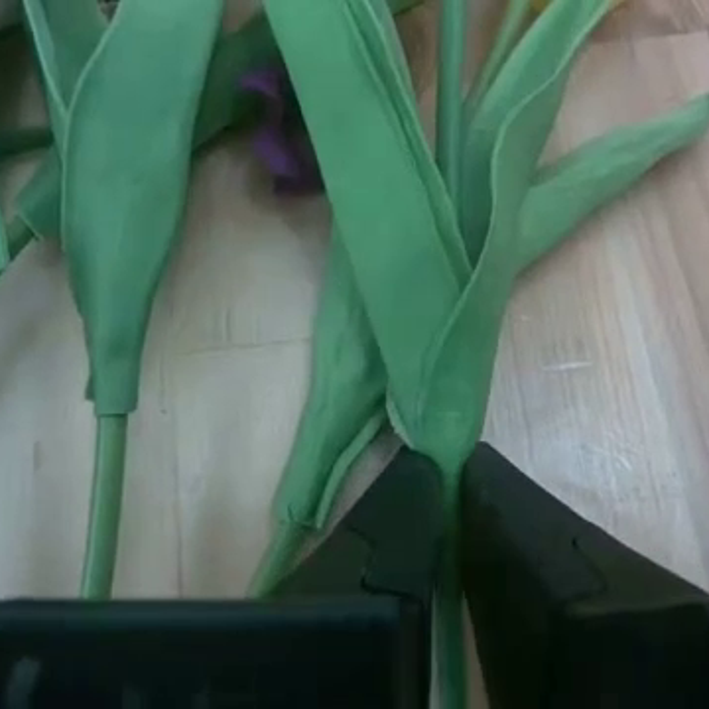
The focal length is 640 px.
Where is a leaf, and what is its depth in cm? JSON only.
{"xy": [132, 109], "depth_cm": 9.6}
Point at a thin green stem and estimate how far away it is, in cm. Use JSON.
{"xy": [448, 46], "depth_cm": 11.1}
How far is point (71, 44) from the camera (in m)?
0.106
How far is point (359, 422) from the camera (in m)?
0.098
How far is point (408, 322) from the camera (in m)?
0.098
